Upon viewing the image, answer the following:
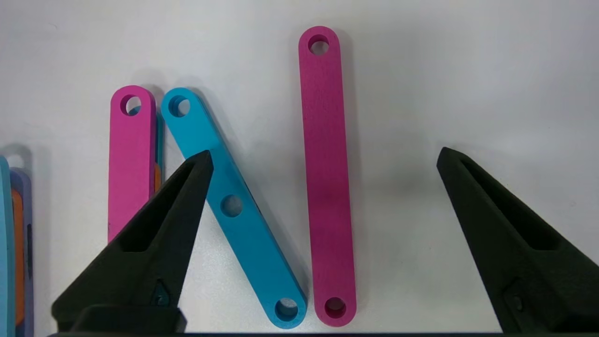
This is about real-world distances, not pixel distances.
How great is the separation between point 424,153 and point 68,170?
0.169 m

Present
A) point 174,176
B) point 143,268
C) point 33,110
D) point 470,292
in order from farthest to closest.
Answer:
point 33,110
point 470,292
point 174,176
point 143,268

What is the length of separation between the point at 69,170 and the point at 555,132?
0.223 m

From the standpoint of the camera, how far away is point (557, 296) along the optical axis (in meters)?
0.066

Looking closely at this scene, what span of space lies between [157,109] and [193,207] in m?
0.065

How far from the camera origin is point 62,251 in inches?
5.83

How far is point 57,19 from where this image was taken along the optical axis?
15.1cm

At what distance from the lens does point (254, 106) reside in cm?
14.0

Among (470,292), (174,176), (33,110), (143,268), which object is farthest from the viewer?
(33,110)

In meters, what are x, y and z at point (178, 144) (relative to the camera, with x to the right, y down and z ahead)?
(-0.055, -0.012, 0.136)

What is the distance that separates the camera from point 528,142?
5.03 inches

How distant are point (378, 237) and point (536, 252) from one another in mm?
63

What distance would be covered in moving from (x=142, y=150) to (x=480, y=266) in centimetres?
13.8

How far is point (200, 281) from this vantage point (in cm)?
14.0

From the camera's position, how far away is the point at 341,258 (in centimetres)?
12.7

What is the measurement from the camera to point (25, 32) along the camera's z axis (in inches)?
6.00

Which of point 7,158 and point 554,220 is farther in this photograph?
point 7,158

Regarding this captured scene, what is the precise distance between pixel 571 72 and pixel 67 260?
0.244m

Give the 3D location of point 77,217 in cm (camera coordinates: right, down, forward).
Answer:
(-11.0, 2.2, 14.8)

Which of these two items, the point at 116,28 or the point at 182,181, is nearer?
the point at 182,181

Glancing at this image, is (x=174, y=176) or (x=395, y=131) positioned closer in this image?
(x=174, y=176)

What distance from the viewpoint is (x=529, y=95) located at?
0.128 metres

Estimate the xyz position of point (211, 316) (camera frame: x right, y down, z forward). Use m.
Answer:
(-0.042, 0.066, 0.140)
